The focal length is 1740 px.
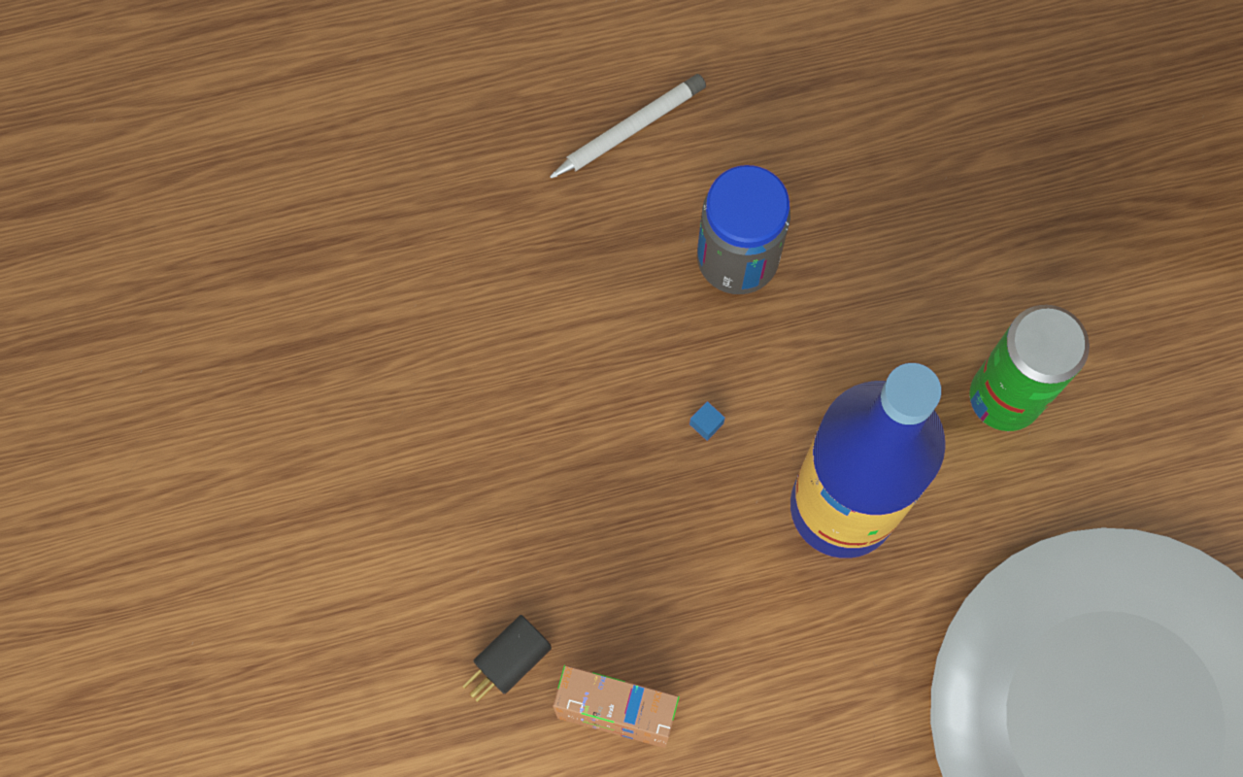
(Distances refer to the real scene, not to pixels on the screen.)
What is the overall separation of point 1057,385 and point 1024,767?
10.36 inches

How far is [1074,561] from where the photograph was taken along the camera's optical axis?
1.199 meters

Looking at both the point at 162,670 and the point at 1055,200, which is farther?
the point at 1055,200

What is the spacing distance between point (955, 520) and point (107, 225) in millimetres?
652

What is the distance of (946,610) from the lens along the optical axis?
120.6 centimetres

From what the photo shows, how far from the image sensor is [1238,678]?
46.65 inches

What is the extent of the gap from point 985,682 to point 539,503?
1.084 ft

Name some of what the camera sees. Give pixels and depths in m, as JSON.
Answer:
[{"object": "jar", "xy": [743, 229], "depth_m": 1.166}, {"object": "bottle", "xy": [869, 462], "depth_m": 1.011}]

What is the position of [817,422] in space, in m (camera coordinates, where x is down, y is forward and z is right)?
(0.024, 1.242, 0.140)

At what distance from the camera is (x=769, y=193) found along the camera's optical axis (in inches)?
46.17

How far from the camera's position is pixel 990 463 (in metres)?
1.234

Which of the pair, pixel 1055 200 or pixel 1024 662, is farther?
pixel 1055 200

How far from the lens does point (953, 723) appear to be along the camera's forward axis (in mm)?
1168

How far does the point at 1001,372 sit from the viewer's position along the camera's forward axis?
1.149m

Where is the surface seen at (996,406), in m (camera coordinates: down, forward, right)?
(0.012, 1.195, 0.258)

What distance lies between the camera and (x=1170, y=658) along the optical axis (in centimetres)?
119.3

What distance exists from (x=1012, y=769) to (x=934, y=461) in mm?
267

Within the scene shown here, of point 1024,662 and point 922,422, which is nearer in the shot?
point 922,422
